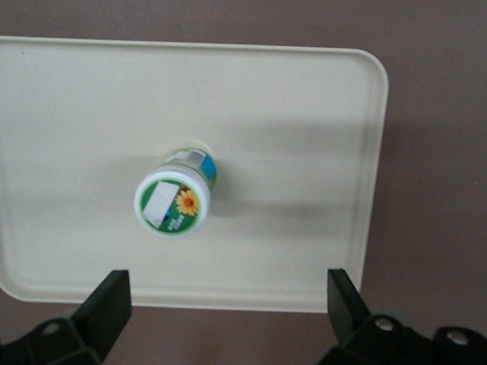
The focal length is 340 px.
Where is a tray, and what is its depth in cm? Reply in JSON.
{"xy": [300, 113], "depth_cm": 31.2}
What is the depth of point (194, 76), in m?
0.30
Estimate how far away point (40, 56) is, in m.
0.30
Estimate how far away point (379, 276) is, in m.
0.36
